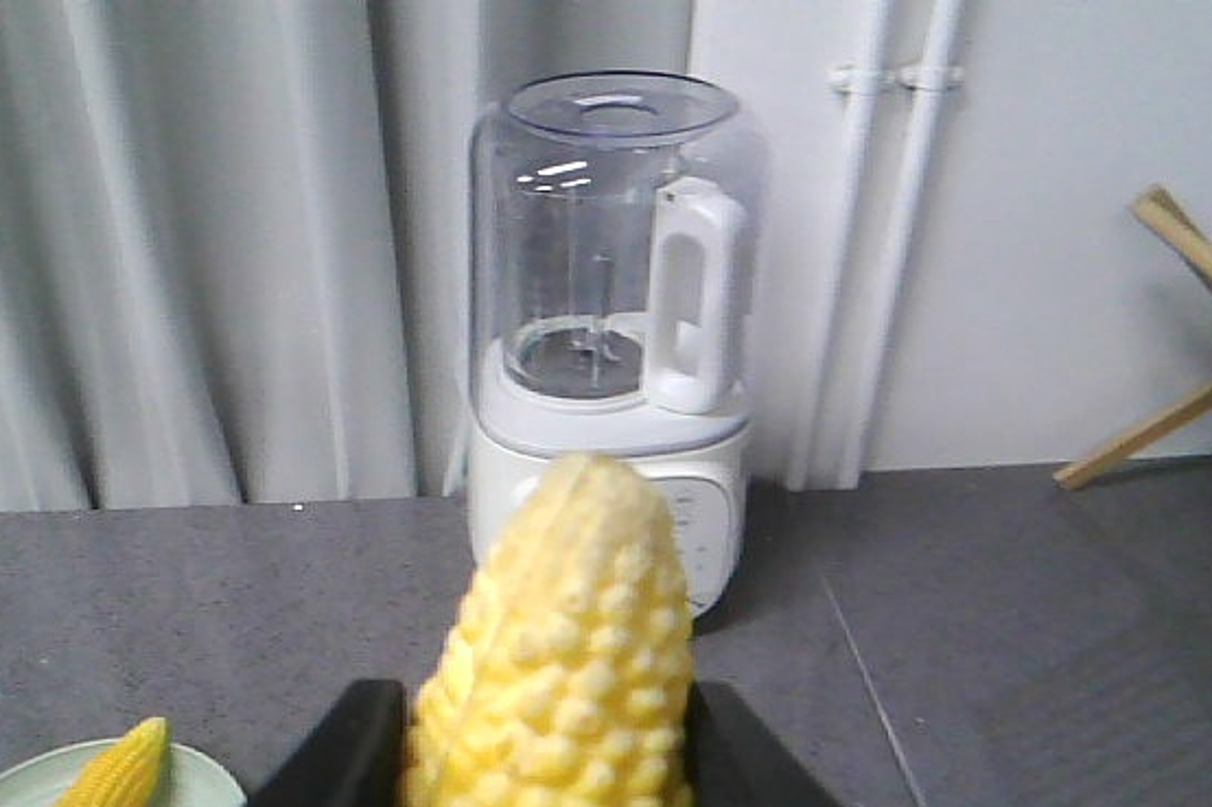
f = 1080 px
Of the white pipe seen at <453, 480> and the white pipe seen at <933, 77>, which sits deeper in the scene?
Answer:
white pipe seen at <453, 480>
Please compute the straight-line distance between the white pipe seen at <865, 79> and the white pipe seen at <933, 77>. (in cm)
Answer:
4.6
